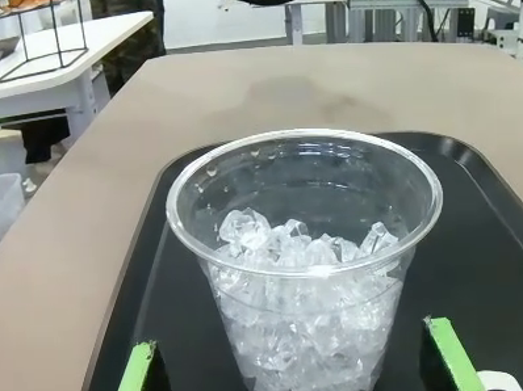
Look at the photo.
Which of these two is further from the camera: the iced cup seen at (x=302, y=222), the tray seen at (x=486, y=270)?
tray

Not the length, the width: how wide is the iced cup seen at (x=302, y=222) (inches)? Number only.
3.2

Determine the distance from the iced cup seen at (x=302, y=222) to the tray seen at (x=486, y=270). [inches] Number only.
5.5

